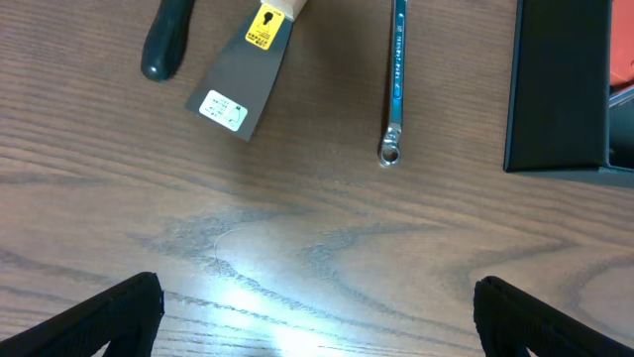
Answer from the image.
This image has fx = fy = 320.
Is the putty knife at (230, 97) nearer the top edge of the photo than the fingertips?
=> yes
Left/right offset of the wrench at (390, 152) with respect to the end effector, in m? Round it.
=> right by 0.05 meters
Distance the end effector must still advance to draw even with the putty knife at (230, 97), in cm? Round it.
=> 16 centimeters
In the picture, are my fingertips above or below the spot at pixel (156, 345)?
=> above
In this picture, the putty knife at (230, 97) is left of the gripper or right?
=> left
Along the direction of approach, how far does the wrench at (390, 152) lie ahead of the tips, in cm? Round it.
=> 16 centimeters
